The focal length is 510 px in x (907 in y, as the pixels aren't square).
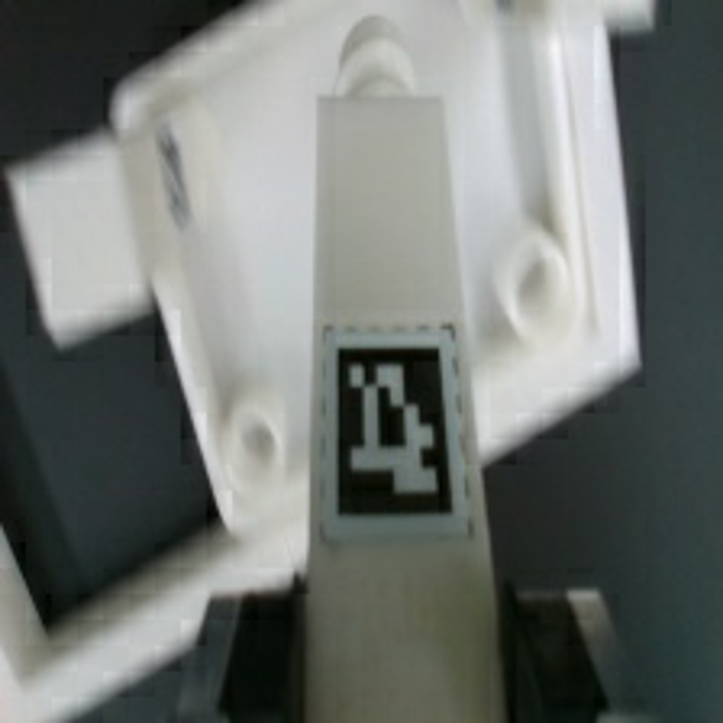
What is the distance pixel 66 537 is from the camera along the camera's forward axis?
0.317 m

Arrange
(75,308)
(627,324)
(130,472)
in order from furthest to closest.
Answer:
(130,472)
(627,324)
(75,308)

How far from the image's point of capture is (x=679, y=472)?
1.107 feet

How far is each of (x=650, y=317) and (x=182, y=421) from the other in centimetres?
28.7

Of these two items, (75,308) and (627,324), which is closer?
(75,308)

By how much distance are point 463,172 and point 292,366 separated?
0.117 meters

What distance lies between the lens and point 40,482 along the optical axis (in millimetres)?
309

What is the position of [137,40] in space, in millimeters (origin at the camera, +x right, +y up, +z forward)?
(-119, 92, 265)

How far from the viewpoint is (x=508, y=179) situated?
28.9 cm

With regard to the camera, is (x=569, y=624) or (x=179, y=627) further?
(x=179, y=627)

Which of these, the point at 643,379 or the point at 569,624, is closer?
the point at 569,624

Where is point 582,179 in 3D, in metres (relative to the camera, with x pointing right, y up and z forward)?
(0.113, 0.052, 0.267)

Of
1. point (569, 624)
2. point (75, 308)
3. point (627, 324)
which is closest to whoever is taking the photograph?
point (569, 624)

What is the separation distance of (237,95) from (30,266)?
12.8 cm

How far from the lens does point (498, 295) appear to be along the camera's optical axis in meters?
0.302

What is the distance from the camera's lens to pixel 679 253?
307mm

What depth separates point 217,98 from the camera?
27.2 cm

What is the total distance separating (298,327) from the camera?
299mm

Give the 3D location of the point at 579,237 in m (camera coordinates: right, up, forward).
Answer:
(0.114, 0.036, 0.273)

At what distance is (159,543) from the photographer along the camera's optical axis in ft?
1.055

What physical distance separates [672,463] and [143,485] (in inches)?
13.32

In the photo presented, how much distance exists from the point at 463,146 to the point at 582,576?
0.615ft

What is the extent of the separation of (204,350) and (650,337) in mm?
270
